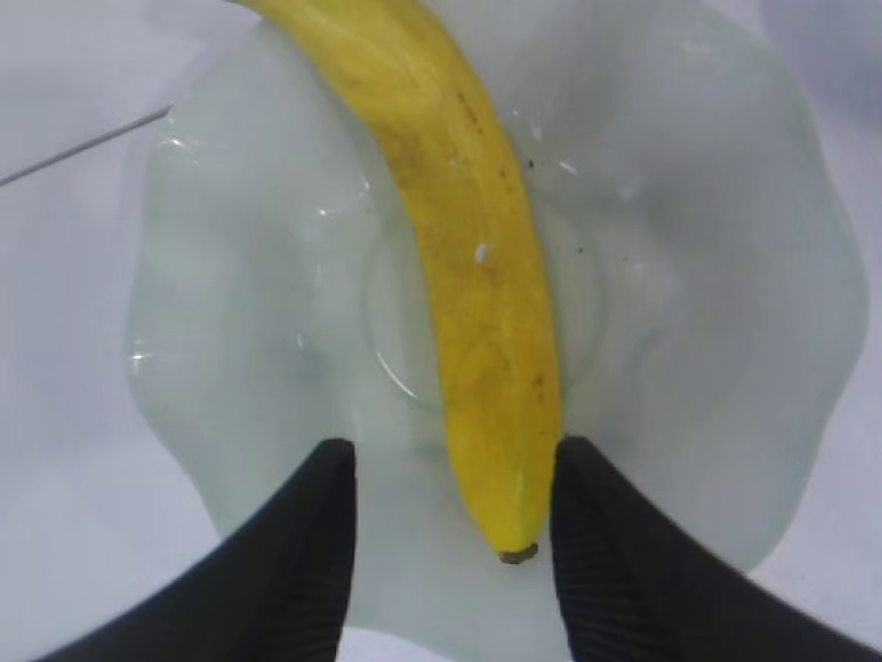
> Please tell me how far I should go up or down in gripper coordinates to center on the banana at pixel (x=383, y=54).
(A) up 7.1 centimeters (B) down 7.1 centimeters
A
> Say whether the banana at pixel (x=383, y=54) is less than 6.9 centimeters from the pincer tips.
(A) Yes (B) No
B
